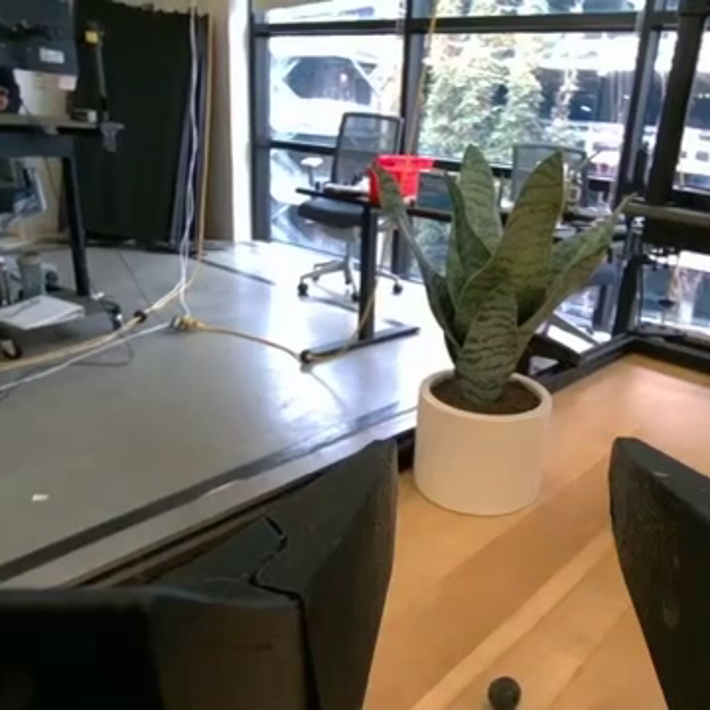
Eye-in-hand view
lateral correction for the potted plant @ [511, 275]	right by 2.8 cm
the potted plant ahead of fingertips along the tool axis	30.7 cm
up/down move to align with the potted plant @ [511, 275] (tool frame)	down by 3.2 cm
